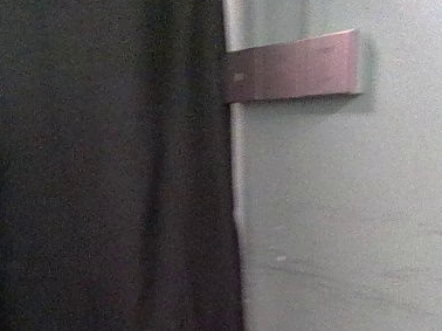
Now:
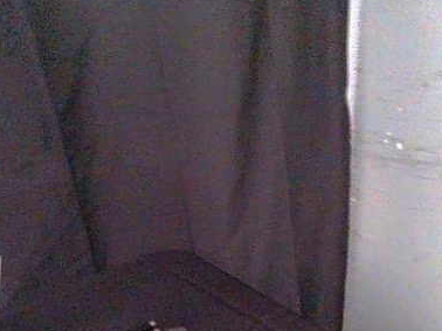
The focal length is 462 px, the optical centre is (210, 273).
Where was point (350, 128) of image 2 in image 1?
[239, 241]
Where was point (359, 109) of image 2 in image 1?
[247, 226]
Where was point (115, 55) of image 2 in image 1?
[30, 179]
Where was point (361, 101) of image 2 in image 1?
[249, 220]
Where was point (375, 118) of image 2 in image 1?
[262, 233]
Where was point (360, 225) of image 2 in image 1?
[255, 322]
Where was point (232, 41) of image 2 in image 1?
[136, 168]
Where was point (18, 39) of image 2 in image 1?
out of view
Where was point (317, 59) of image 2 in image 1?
[211, 184]
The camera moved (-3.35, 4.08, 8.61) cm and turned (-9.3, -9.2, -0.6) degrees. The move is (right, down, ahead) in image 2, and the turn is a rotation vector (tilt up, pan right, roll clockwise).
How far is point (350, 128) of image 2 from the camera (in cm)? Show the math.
Match in image 1: (239, 241)
Lens distortion: small
Corrected for the turn = (239, 241) rotated by (9.3, 9.2, 0.6) degrees = (318, 163)
Disparity in y = 163 - 128 = 35 px
Pixels from centre = 163 - 273 = -110 px
Depth = (focal length * move down - pixels from centre * move ahead) / disparity = (462 * 4.08 - (-110) * 8.61) / 35 = (1884.96 - (-947.1)) / 35 = 2832.06 / 35 = 80.9 cm
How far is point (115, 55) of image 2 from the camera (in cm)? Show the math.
Match in image 1: (30, 179)
Lens distortion: small
Corrected for the turn = (30, 179) rotated by (9.3, 9.2, 0.6) degrees = (106, 103)
Disparity in y = 103 - 55 = 48 px
Pixels from centre = 103 - 273 = -170 px
Depth = (focal length * move down - pixels from centre * move ahead) / disparity = (462 * 4.08 - (-170) * 8.61) / 48 = (1884.96 - (-1463.7)) / 48 = 3348.66 / 48 = 69.8 cm
